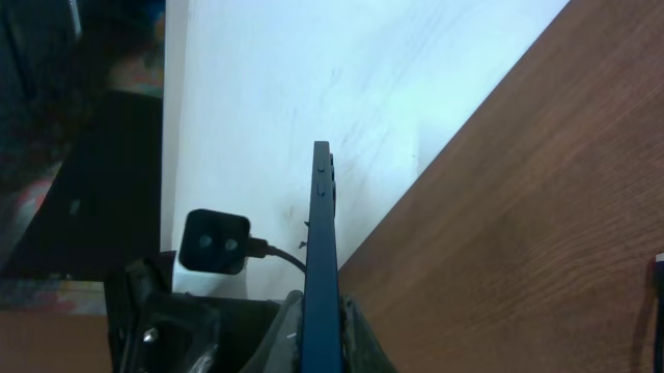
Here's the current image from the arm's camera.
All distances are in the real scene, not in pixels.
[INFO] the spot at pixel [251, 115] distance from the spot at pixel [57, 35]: 3.69 metres
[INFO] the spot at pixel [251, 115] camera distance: 0.43 metres
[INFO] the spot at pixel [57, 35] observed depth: 2.99 metres
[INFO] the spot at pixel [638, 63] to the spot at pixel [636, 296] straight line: 0.19 metres
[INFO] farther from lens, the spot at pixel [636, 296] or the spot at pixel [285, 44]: The spot at pixel [285, 44]
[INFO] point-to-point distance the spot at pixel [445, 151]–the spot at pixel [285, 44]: 0.28 metres
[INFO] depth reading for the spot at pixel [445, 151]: 0.50 metres
